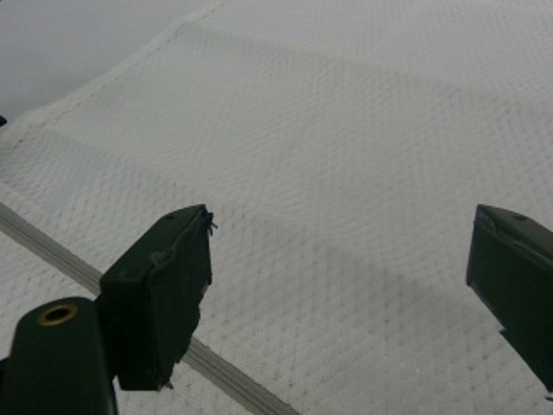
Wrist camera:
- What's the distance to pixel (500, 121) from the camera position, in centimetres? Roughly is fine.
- Somewhere near 23cm.
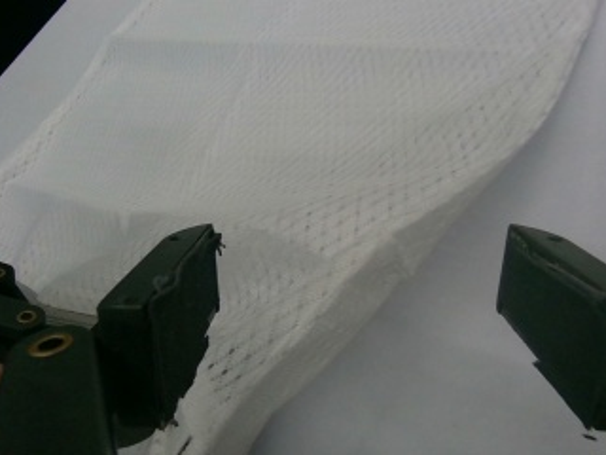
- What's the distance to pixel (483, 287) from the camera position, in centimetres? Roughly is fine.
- Somewhere near 16cm.
